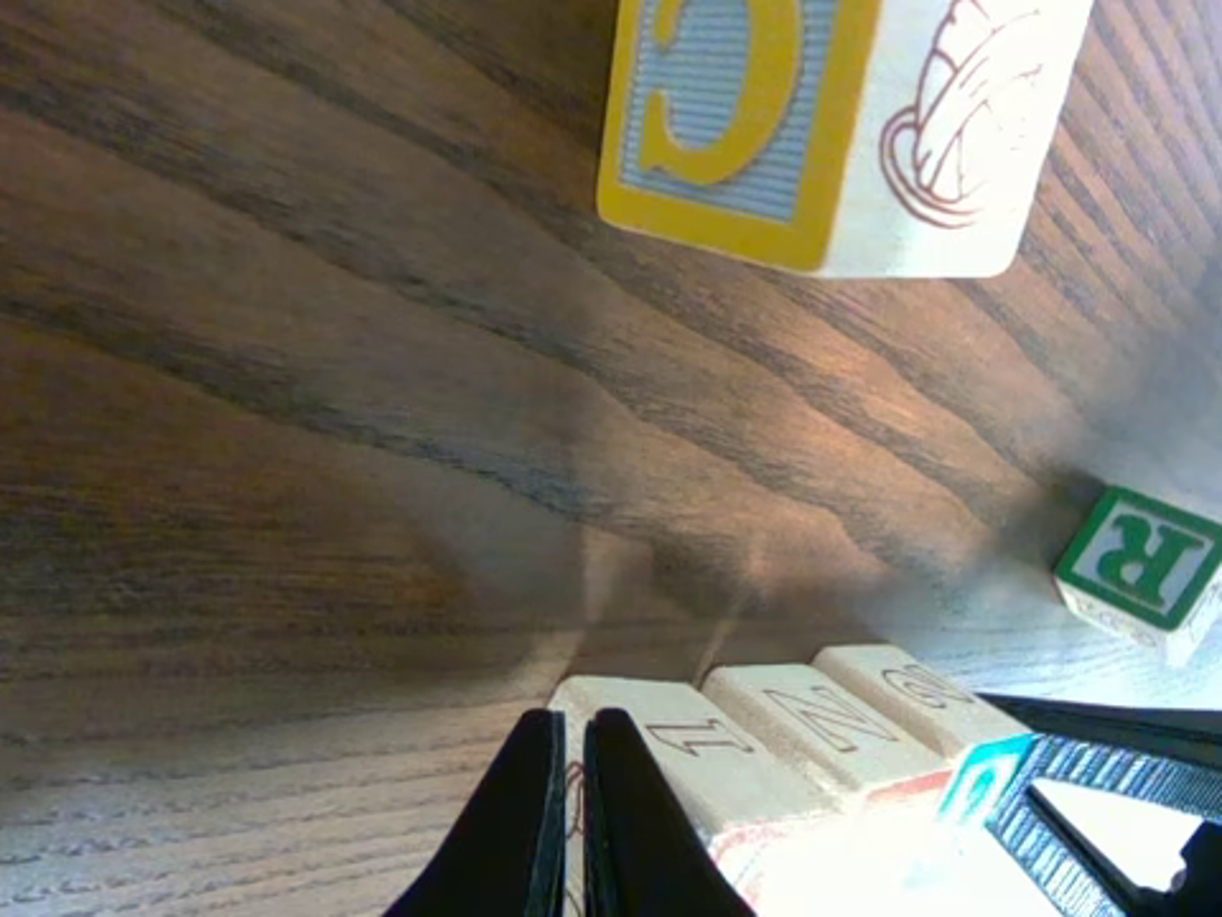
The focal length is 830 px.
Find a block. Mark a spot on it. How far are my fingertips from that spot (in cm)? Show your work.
Where the fingertips would meet: at (561, 753), depth: about 9.5 cm
Block: at (831, 126), depth: about 6.1 cm
Ahead = object depth - fingertip depth = 6.1 - 9.5 = -3.4 cm
Right of the fingertips: about 2.0 cm
Down from the fingertips: about -5.8 cm
Distance = sqrt(ahead^2 + right^2 + down^2) = sqrt((-3.4)^2 + 2.0^2 + (-5.8)^2) = 7.0 cm
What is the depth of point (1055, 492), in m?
0.195
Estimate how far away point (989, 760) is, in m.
0.139
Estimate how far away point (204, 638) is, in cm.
7.8
